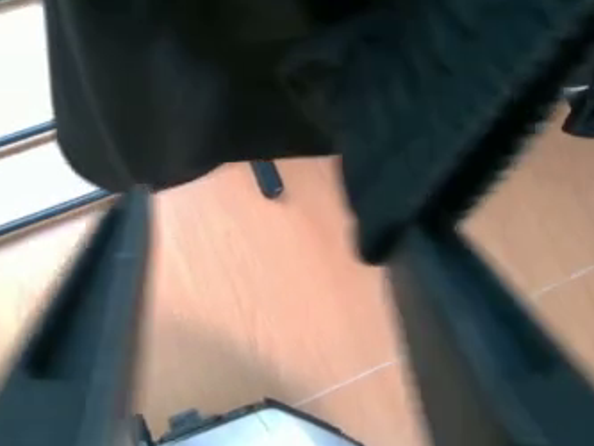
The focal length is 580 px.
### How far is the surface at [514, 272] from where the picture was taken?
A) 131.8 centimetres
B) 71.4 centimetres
A

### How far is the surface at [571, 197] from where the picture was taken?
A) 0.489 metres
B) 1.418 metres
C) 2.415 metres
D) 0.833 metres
B

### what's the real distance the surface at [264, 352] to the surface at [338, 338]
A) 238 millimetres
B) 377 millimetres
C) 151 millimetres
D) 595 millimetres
C

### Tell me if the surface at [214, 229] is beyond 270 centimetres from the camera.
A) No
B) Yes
A

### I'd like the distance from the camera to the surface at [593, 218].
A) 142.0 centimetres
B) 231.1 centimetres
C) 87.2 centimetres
A

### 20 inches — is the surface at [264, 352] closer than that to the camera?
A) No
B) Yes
A

